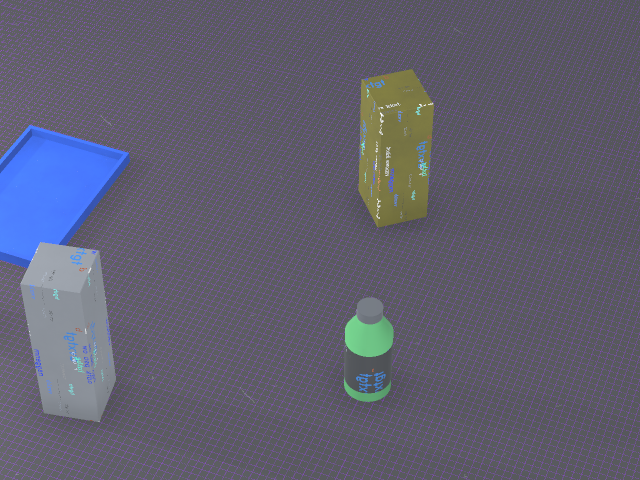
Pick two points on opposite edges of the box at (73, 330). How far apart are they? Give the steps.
Actual size ≈ 9.4 cm
Opposite edges: (30, 337), (108, 326)
Size in pixels = √((108 - 30)² + (337 - 326)²) = 79 px
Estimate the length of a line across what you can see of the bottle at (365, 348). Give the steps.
Actual size ≈ 5.4 cm
Opposite edges: (345, 348), (392, 350)
Size in pixels = √((392 - 345)² + (350 - 348)²) = 47 px
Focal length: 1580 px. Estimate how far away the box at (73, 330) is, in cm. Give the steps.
Distance from the camera = focal length · actual size / size in pixels = 1580 · 9.4 / 79 = 188.0 cm
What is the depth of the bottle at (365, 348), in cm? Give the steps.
Distance from the camera = focal length · actual size / size in pixels = 1580 · 5.4 / 47 = 181.5 cm
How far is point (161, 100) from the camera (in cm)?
226.4
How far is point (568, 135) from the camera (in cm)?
221.0
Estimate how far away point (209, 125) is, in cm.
222.4
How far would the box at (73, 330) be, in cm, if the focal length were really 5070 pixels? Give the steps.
Distance from the camera = focal length · actual size / size in pixels = 5070 · 9.4 / 79 = 603.3 cm
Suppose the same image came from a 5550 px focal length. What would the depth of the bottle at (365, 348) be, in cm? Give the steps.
Distance from the camera = focal length · actual size / size in pixels = 5550 · 5.4 / 47 = 637.7 cm
